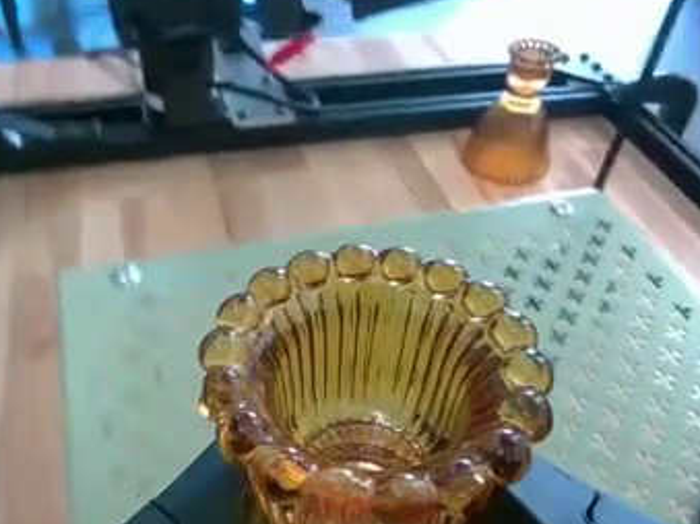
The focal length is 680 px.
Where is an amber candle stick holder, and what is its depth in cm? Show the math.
Pixel: (504, 155)
Edge pixels: (503, 184), (518, 43)
Apparent size = sqrt((518 - 503)^2 + (184 - 43)^2) = 142 px
True size ≈ 10.0 cm
Distance from the camera = focal length * true size / apparent size = 680 * 10.0 / 142 = 47.9 cm
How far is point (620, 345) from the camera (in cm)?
21.8
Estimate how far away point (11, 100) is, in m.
0.576
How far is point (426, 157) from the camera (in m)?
0.536
